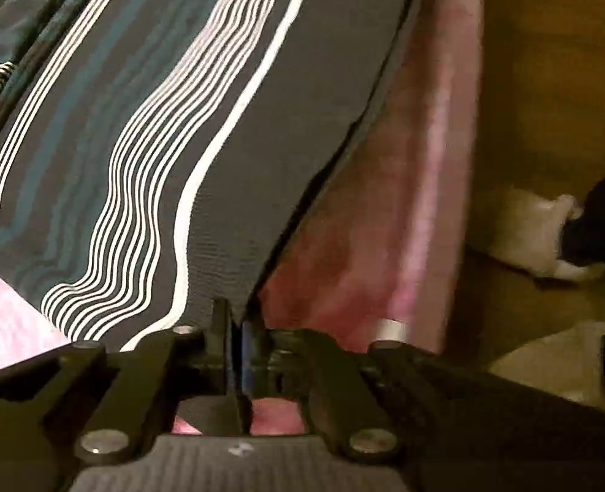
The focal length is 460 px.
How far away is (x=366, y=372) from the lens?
0.090m

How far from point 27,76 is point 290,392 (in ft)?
1.330

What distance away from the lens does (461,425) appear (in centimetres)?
6.7

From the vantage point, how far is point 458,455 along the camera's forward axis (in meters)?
0.061

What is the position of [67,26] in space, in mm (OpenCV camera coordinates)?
(-221, -209, 360)

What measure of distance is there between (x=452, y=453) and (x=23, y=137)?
1.306 feet

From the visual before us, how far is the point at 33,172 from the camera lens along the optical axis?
12.54 inches

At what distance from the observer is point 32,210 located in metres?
0.310

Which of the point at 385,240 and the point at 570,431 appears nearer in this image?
the point at 570,431

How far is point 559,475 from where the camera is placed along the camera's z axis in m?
0.053

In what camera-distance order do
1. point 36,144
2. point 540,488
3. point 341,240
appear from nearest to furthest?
point 540,488, point 341,240, point 36,144

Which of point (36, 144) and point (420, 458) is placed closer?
point (420, 458)

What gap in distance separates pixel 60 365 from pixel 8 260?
0.965ft

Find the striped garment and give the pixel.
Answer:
(225, 66)

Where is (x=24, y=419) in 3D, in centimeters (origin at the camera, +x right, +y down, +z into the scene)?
(-4.3, 2.9, 6.0)

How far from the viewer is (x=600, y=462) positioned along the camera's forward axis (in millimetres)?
54

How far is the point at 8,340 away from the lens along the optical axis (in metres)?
0.320
